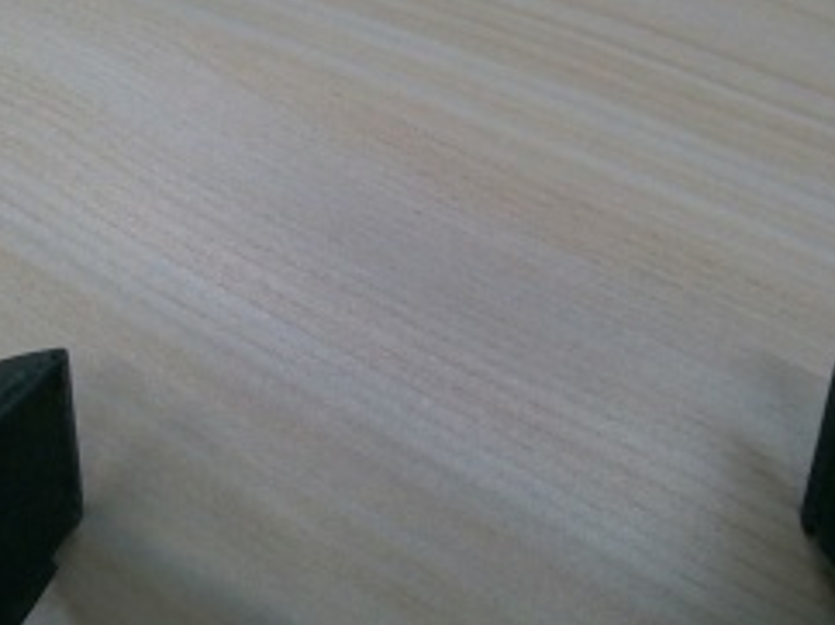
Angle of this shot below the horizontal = 63°
